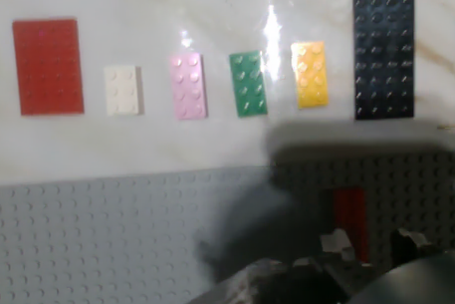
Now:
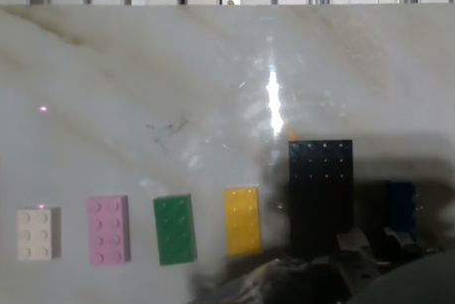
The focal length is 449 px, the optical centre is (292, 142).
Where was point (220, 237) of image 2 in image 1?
[290, 92]
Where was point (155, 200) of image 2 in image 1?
[231, 56]
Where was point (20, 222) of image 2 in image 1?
[108, 78]
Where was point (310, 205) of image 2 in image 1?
[375, 58]
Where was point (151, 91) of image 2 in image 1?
out of view
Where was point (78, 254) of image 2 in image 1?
[161, 110]
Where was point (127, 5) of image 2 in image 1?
out of view
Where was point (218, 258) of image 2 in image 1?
[289, 111]
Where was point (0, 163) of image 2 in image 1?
[82, 25]
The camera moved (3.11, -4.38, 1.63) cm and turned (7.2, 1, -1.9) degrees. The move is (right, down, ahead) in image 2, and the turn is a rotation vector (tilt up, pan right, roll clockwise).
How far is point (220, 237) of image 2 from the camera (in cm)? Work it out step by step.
Same point in image 1: (290, 92)
Lens distortion: small
With the camera's turn undone = (290, 92) rotated by (-7.2, -1, 1.9) degrees = (283, 148)
Shift in y = 148 - 237 = -89 px
Pixels from centre = 148 - 142 = 6 px
Depth = (focal length · move down - pixels from centre · move ahead) / shift = (449 · (-4.38) - 6 · 1.63) / (-89) = (-1966.62 - 9.78) / (-89) = -1976.4 / (-89) = 22.2 cm
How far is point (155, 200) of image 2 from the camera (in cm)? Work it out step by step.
Same point in image 1: (231, 56)
Lens distortion: small
With the camera's turn undone = (231, 56) rotated by (-7.2, -1, 1.9) degrees = (226, 111)
Shift in y = 111 - 200 = -89 px
Pixels from centre = 111 - 142 = -31 px
Depth = (focal length · move down - pixels from centre · move ahead) / shift = (449 · (-4.38) - (-31) · 1.63) / (-89) = (-1966.62 - (-50.53)) / (-89) = -1916.09 / (-89) = 21.5 cm
